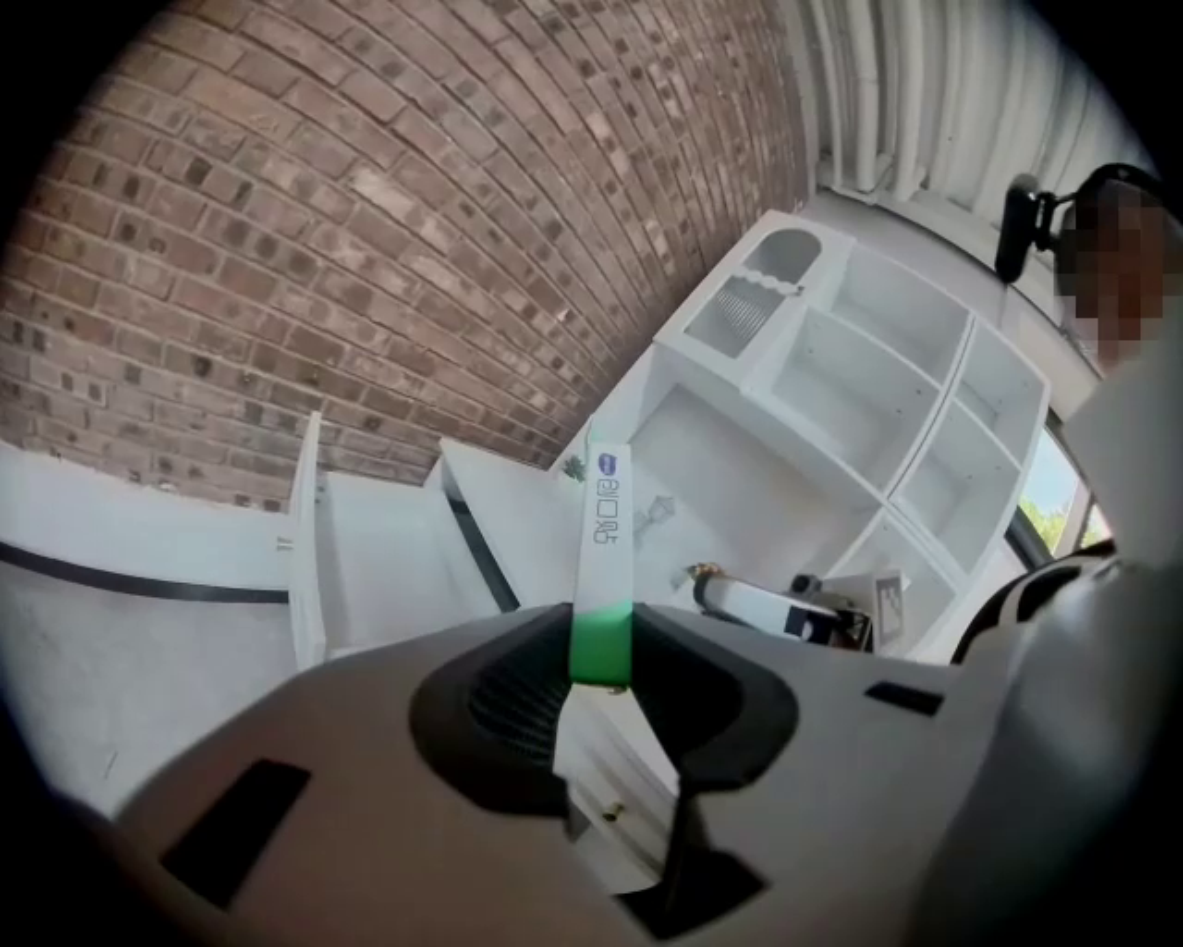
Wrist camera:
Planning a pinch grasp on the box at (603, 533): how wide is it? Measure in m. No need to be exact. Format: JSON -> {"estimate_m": 0.02}
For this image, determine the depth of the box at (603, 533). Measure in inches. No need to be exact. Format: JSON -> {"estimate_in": 4}
